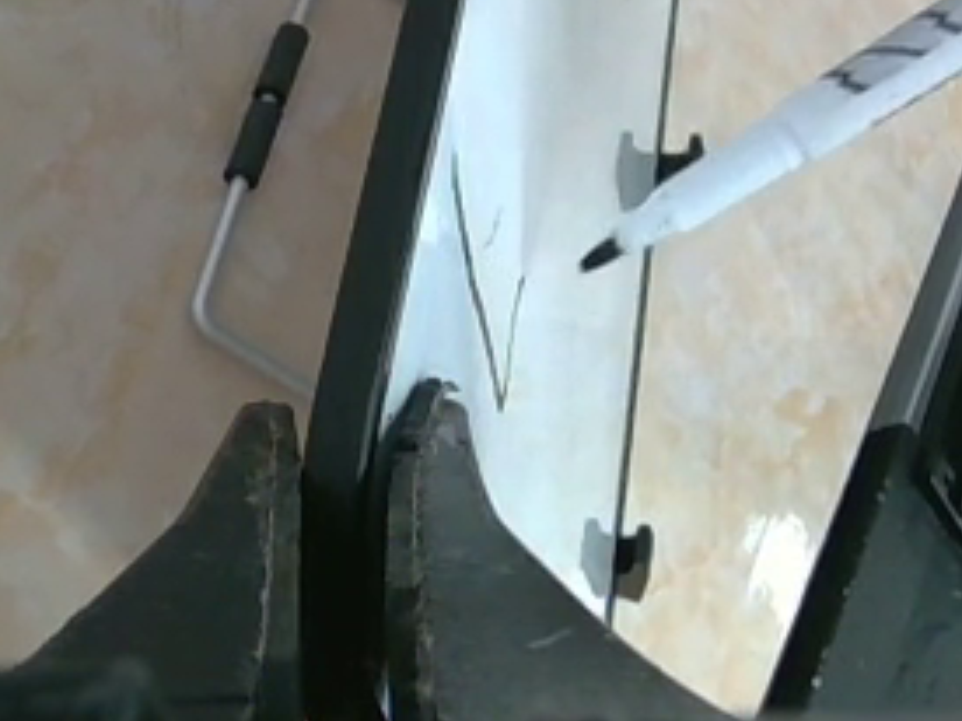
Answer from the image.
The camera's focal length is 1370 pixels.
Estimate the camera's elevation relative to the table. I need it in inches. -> 11.3
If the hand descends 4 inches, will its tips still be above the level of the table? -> Yes
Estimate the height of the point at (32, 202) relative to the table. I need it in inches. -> 0.0
